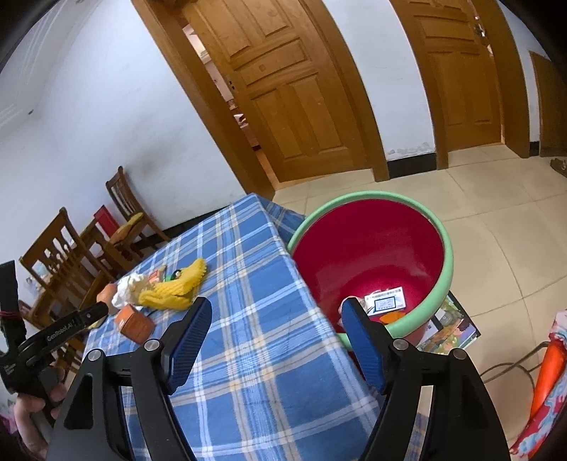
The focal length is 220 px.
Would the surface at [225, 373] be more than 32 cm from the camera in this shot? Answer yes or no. no
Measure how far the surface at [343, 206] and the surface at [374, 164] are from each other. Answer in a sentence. A straight line from the surface at [343, 206] to the surface at [374, 164] would be 106.6 cm long.
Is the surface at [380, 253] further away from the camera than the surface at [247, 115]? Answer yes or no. no
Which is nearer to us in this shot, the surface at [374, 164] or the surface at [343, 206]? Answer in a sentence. Between the surface at [374, 164] and the surface at [343, 206], the lens is nearest to the surface at [343, 206].
